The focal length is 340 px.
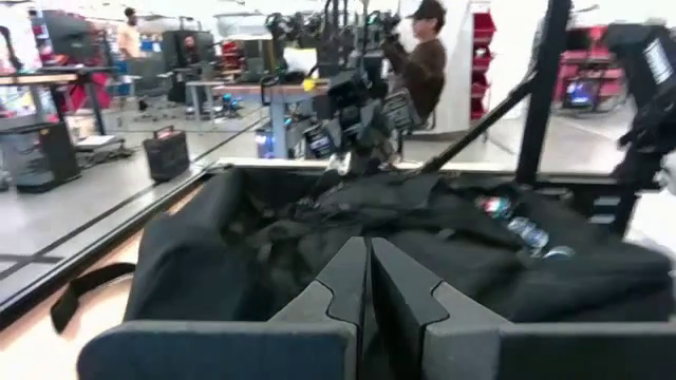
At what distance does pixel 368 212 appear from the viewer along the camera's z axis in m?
0.33

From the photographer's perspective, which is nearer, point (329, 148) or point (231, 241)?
point (231, 241)

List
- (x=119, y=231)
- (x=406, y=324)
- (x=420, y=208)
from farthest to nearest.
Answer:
(x=119, y=231) > (x=420, y=208) > (x=406, y=324)

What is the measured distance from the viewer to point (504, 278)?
0.804ft

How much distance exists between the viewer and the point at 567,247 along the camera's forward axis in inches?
10.72

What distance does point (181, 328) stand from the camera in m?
0.03

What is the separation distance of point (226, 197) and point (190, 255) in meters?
0.12

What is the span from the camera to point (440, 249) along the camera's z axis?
0.27 metres

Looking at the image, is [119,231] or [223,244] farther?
[119,231]

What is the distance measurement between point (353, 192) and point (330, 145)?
0.730 ft

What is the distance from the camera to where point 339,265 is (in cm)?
8.2

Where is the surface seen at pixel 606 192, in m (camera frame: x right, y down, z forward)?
(0.578, -0.001, 0.734)

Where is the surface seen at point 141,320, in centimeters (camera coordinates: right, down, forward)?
(-13.1, 8.4, 22.2)

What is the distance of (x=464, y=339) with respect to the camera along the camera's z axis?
0.05 metres

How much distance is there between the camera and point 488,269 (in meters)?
0.25

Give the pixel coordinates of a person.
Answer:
[423, 63]

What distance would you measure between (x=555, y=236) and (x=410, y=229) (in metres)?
0.12

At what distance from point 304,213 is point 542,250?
0.723 ft
